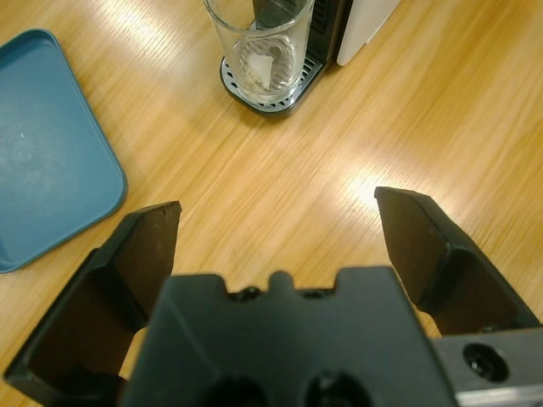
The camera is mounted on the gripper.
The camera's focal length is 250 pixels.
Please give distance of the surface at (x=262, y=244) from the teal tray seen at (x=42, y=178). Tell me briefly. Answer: Just about 0.239 m.
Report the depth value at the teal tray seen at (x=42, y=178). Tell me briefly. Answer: 0.258 m, roughly.
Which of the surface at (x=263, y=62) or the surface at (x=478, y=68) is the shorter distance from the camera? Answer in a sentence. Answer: The surface at (x=263, y=62) is the nearer one.
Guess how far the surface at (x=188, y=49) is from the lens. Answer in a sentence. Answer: Its depth is about 0.271 m.
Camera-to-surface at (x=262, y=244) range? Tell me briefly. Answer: Roughly 0.248 m from the viewpoint.
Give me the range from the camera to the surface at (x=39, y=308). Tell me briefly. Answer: Roughly 0.245 m.
